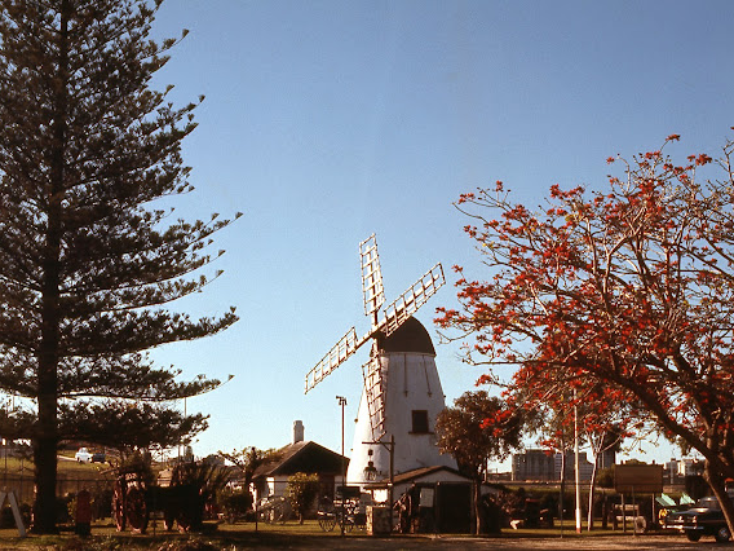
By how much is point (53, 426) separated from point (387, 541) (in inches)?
451

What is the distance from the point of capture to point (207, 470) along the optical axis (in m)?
31.7

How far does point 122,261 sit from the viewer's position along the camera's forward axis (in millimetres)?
34729

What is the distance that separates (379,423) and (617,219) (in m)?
35.3

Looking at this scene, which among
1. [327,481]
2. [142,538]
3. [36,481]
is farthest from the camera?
[327,481]

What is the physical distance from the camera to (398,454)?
50.8m

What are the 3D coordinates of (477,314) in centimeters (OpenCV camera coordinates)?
(191, 68, 1689)

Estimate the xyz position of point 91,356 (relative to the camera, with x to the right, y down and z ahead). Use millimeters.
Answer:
(-9687, 2837, 34560)

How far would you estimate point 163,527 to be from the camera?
3668cm

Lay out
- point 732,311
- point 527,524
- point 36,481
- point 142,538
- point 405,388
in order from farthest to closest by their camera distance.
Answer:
point 405,388, point 527,524, point 36,481, point 142,538, point 732,311

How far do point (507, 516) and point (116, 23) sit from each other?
26.4 metres

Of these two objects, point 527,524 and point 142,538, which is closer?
point 142,538

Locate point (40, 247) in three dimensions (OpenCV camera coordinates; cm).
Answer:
(-1111, -95, 3356)

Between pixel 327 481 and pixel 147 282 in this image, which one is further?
pixel 327 481

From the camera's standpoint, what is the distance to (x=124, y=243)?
1351 inches

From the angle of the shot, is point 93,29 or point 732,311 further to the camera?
point 93,29

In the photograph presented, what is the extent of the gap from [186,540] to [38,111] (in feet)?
53.2

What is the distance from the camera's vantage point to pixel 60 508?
37033 mm

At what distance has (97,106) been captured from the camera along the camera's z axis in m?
34.7

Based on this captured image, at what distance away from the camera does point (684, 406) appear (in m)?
17.7

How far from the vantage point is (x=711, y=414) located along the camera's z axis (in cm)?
1723

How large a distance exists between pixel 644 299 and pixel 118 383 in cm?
2291

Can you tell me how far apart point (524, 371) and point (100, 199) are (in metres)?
21.8
